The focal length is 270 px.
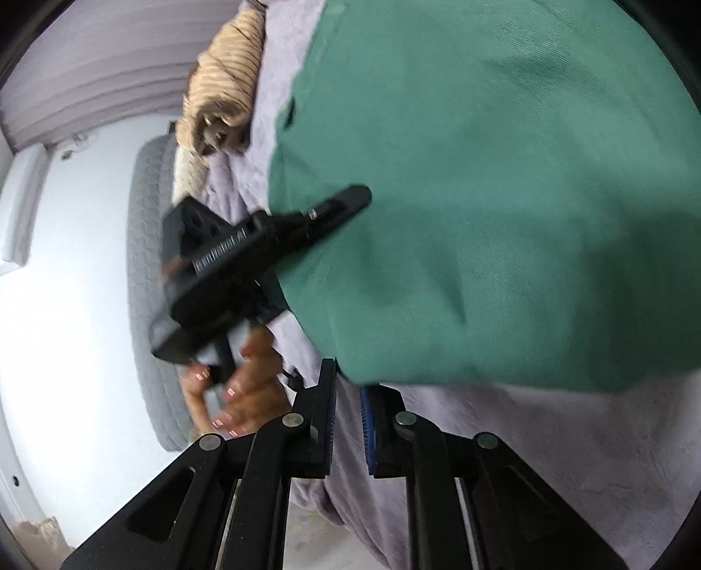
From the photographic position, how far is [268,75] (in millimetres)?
335

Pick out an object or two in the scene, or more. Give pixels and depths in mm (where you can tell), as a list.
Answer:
- bed [548,439]
- green garment [504,197]: 71 mm

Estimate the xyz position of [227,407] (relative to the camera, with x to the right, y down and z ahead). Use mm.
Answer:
(-78, 72, 158)

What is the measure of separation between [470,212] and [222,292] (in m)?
0.12

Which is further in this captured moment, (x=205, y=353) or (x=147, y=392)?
(x=147, y=392)

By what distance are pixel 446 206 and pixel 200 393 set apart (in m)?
0.18

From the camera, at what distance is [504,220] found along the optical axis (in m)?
0.07

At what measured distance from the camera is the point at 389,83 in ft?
0.31

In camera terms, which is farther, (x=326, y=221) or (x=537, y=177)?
(x=326, y=221)

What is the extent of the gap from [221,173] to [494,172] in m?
0.70

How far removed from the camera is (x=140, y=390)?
2.720ft

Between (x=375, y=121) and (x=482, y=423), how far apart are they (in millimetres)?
155

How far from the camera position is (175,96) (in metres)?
1.10

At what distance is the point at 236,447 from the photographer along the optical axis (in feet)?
0.22

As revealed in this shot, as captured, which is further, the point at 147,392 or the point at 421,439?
the point at 147,392

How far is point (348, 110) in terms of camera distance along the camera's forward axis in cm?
12.5

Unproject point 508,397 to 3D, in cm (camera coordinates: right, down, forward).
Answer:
(7.0, 4.1, 9.4)

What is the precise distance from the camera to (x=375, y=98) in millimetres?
105
